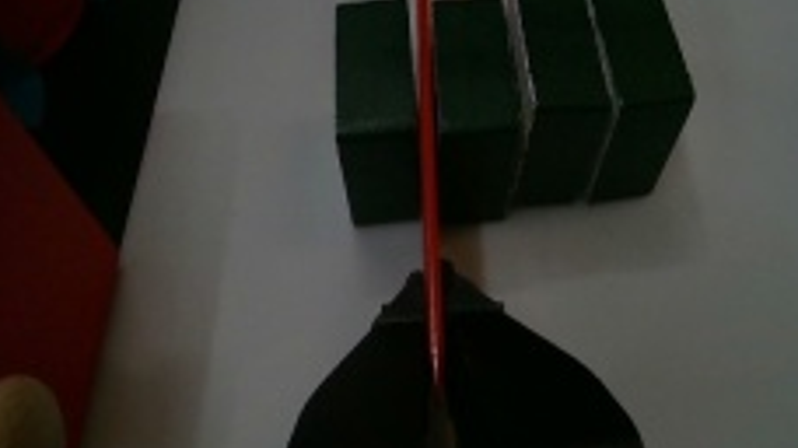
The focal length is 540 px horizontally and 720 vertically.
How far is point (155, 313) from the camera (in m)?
0.162
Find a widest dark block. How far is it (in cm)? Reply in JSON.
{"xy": [376, 64], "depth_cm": 14.6}
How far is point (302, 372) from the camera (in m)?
0.154
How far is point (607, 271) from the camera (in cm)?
15.9
